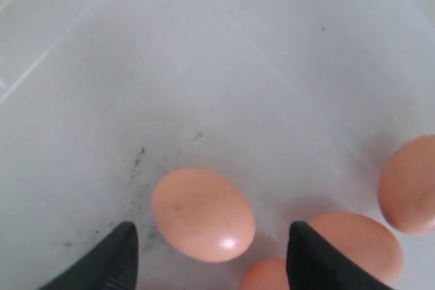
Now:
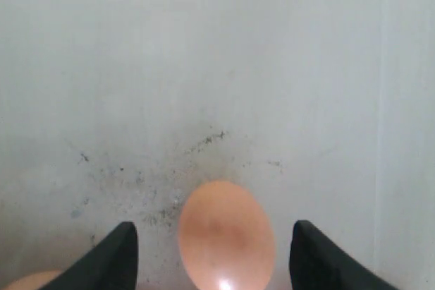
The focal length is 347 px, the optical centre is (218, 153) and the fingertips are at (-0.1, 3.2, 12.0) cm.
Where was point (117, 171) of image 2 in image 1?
[95, 234]
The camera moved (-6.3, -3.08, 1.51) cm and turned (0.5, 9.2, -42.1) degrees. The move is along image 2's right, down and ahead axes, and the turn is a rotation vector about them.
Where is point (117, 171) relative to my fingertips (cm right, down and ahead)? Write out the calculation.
In image 1: (95, 234)
Lens distortion: small
With the camera's turn undone = (95, 234) rotated by (-0.5, -9.2, 42.1) degrees = (6, 111)
Parallax in x = 6 − 117 = -111 px
Pixels from centre = 6 − 218 = -212 px
Depth = (focal length × move right − pixels from centre × move ahead) ÷ parallax = (347 × (-6.3) − (-212) × 1.51) ÷ (-111) = (-2186.1 − (-320.12)) ÷ (-111) = -1865.98 ÷ (-111) = 16.8 cm
Right of the camera = (x − centre x) × depth ÷ focal length = (117 − 218) × 16.8 ÷ 347 = -4.9 cm
Down from the camera = (y − centre y) × depth ÷ focal length = (171 − 153) × 16.8 ÷ 347 = 0.9 cm
From the fingertips = (right, down, depth) − fingertips = (-4.9, 0.9, 16.8) − (-0.1, 3.2, 12.0) = (-4.8, -2.3, 4.8) cm
Between the fingers? no
